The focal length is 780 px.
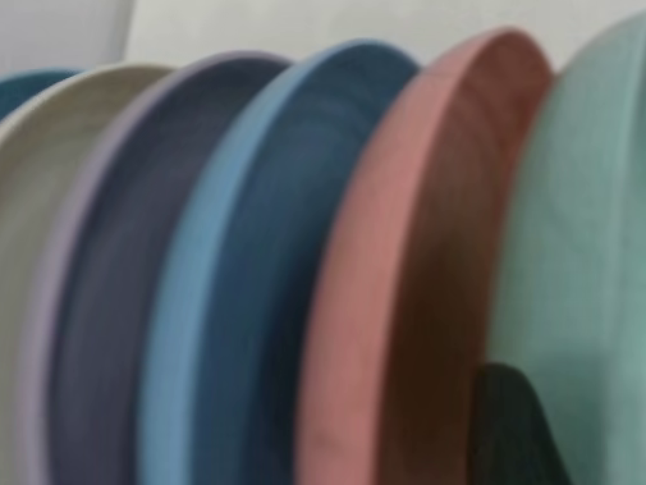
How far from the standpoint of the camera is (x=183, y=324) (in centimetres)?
16.6

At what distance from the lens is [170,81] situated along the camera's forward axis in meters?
0.219

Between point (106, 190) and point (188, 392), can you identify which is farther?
point (106, 190)

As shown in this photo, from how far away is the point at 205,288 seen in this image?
16.8 centimetres

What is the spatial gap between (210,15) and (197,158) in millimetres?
224

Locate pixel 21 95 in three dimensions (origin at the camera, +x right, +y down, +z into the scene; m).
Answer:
(-0.099, -0.048, 0.260)

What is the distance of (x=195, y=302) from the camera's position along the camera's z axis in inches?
6.58

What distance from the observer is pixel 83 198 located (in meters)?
0.190

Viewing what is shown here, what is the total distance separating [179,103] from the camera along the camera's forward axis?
0.730 feet

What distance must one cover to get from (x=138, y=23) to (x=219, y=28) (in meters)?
0.055

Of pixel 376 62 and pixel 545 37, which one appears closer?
pixel 376 62

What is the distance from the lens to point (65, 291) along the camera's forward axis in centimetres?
18.1

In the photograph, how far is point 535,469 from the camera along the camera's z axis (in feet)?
0.314

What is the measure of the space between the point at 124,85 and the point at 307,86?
0.249ft

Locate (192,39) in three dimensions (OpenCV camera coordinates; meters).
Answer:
(-0.071, -0.112, 0.432)

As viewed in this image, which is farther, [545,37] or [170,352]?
[545,37]

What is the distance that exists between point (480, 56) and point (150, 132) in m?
0.089
